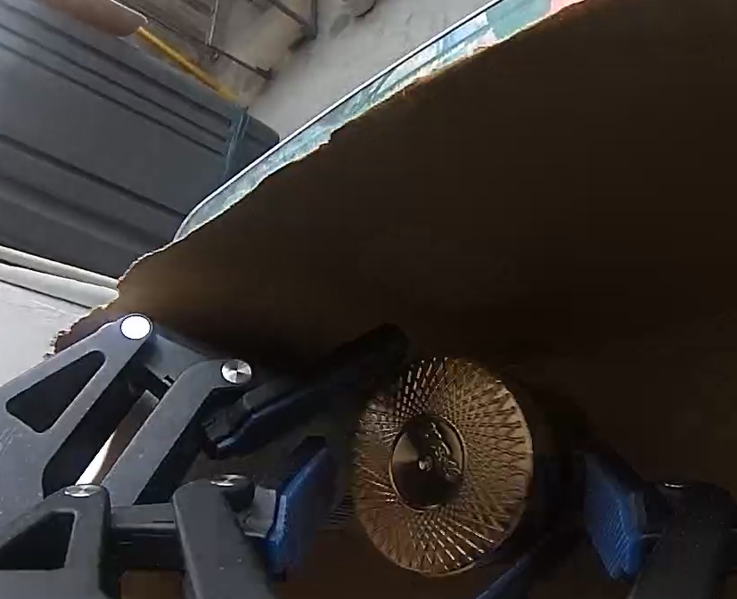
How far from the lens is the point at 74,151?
102.0 centimetres

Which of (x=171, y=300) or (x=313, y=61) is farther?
(x=313, y=61)

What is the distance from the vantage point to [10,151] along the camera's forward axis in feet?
3.09

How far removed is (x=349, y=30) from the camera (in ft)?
4.50

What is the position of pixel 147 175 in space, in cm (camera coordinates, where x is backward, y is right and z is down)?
(-111.0, -39.0, -21.4)

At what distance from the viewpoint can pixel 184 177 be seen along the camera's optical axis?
1.16 m

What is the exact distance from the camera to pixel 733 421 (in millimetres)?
146

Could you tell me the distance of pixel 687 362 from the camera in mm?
161

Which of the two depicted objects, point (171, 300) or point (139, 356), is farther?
point (171, 300)

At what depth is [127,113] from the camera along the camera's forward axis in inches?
42.97

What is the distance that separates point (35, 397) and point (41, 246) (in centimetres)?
95.8

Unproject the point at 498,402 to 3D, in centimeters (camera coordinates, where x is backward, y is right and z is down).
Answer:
(-12.8, 2.5, 2.0)

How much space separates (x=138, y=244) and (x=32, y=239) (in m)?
0.19

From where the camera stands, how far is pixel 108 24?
1068 millimetres

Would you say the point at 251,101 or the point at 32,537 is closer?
the point at 32,537

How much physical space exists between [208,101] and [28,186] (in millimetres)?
393

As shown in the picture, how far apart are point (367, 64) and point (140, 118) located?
0.46 meters
